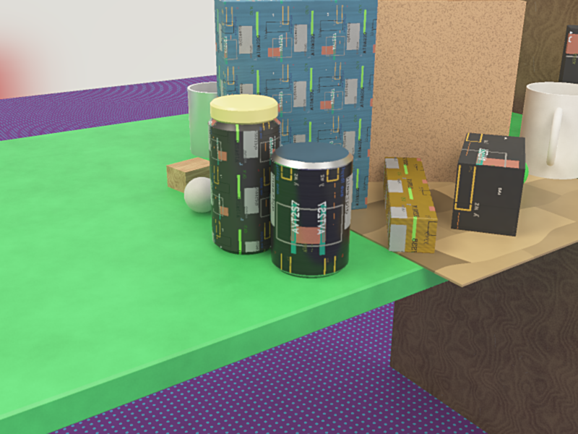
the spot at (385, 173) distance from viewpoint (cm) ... 80.4
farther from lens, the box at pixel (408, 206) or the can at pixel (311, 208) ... box
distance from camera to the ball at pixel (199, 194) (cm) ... 74.3
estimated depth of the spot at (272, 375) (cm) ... 176.4
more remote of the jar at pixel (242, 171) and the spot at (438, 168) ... spot at (438, 168)
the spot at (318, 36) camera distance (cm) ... 68.7
